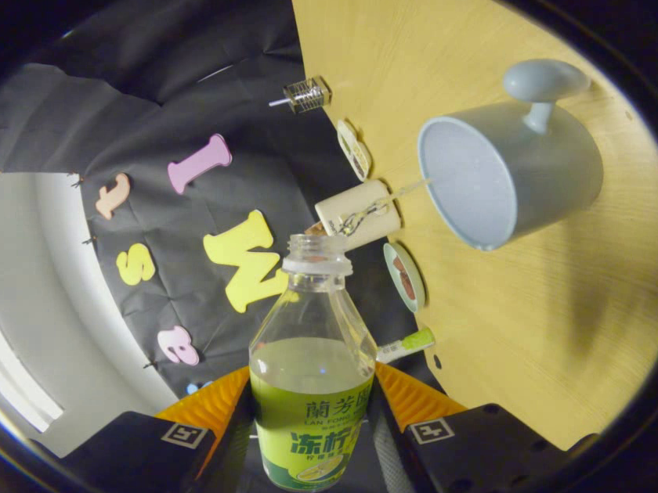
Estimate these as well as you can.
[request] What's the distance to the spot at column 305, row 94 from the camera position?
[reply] roughly 50.1 centimetres
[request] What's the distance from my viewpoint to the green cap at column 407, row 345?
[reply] roughly 58.1 centimetres
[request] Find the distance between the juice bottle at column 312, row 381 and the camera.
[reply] roughly 8.6 centimetres
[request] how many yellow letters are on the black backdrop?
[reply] two letters
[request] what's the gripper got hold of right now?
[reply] a clear plastic bottle
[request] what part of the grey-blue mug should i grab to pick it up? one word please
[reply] handle
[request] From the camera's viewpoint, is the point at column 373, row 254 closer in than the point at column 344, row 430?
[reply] no
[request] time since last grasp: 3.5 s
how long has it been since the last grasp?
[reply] it's been 3.5 seconds since the last grasp.
